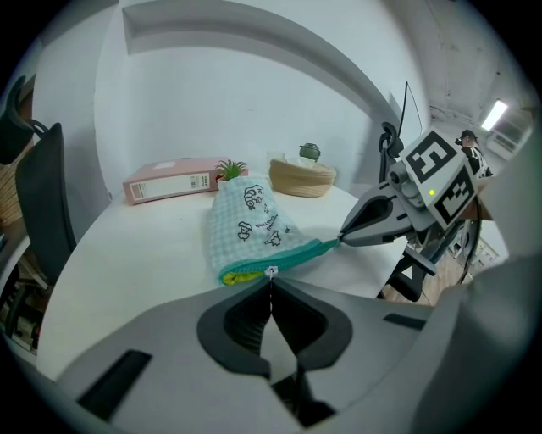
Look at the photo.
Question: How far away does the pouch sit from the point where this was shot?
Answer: 17cm, roughly.

